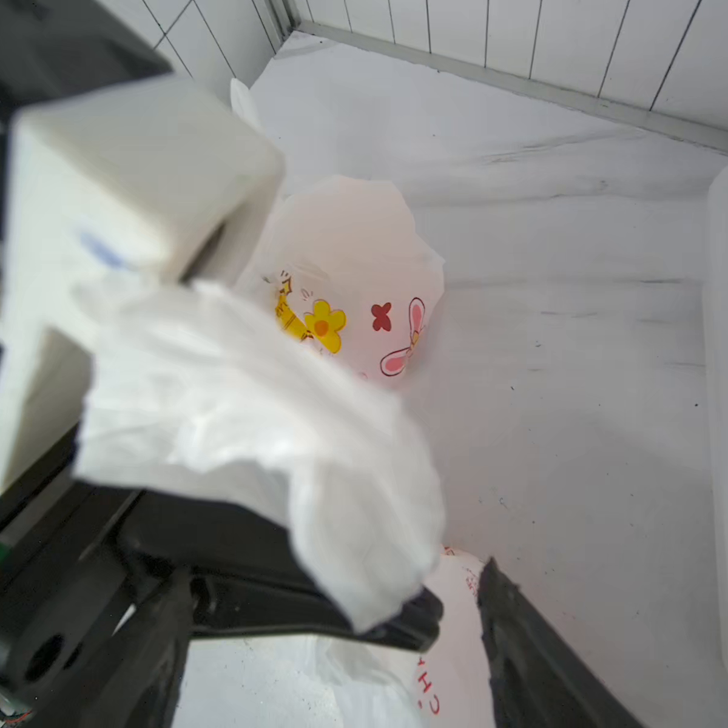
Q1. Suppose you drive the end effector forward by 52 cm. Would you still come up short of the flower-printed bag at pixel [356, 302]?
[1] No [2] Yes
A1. 1

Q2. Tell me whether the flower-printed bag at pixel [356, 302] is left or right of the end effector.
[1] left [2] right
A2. 2

